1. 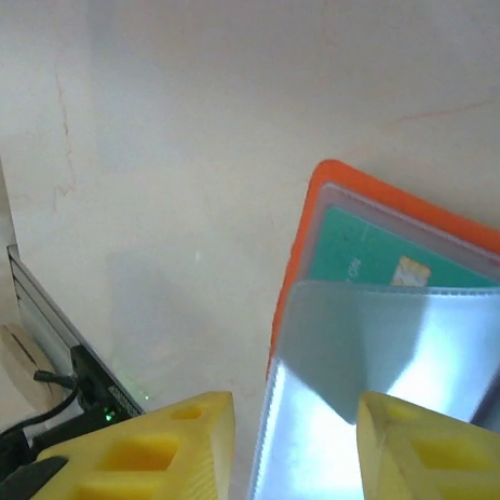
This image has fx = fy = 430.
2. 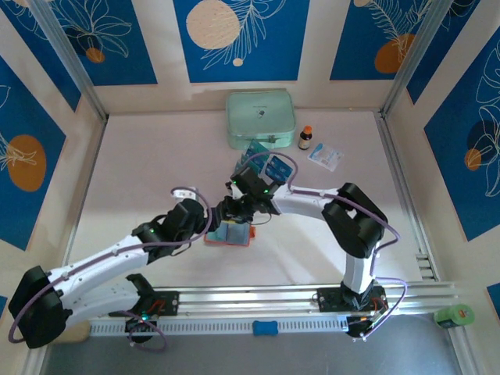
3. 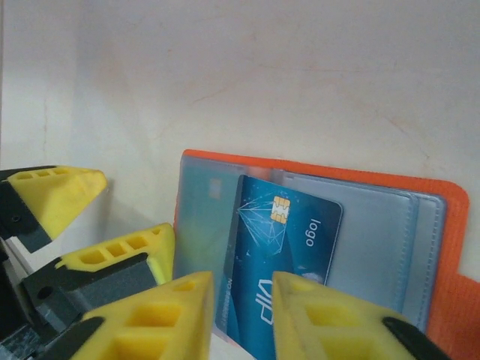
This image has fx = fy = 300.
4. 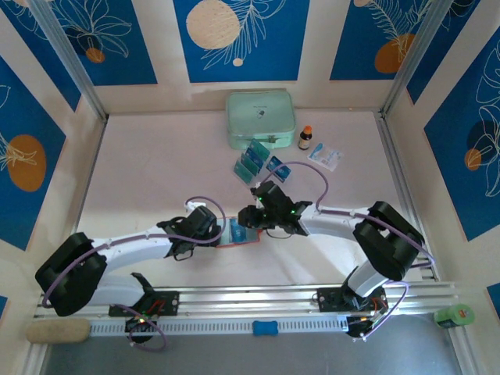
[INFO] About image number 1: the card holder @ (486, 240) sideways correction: right: 48 millimetres
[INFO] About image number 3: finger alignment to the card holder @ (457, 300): right: 72 millimetres / down: 8 millimetres
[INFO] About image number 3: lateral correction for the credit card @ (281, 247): right
